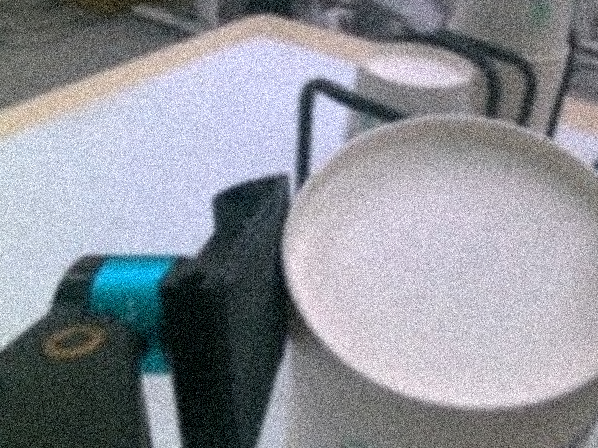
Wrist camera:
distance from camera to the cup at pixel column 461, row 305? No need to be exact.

83 millimeters

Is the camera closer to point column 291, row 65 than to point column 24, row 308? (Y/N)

N

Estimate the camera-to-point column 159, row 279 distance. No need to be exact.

79 millimeters

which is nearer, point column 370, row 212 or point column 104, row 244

Point column 370, row 212

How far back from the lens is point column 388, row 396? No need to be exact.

75 millimeters

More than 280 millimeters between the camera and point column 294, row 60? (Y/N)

Y

